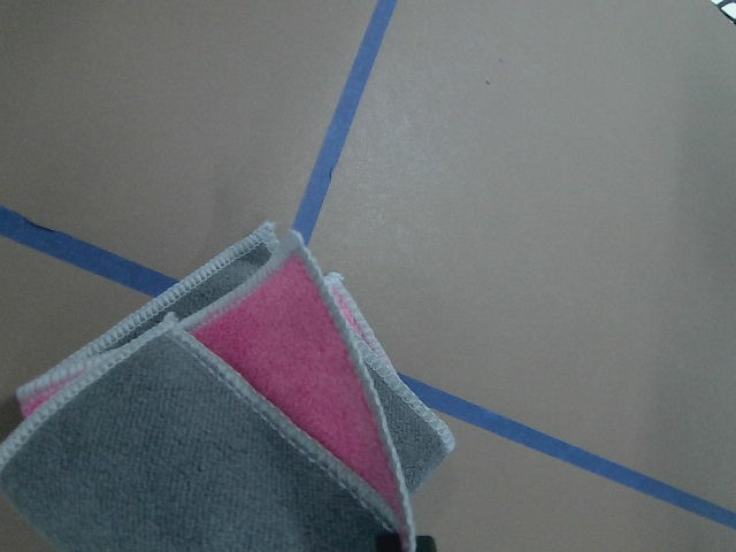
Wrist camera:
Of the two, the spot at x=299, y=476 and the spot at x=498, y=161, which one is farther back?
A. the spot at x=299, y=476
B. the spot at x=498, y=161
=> B. the spot at x=498, y=161
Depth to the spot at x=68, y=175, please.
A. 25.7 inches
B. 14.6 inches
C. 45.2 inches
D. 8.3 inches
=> D. 8.3 inches
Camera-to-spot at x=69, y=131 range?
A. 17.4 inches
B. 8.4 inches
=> B. 8.4 inches
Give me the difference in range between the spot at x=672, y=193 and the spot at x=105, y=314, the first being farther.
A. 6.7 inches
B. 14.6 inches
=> A. 6.7 inches
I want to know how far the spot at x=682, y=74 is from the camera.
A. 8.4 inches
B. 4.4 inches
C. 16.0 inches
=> C. 16.0 inches
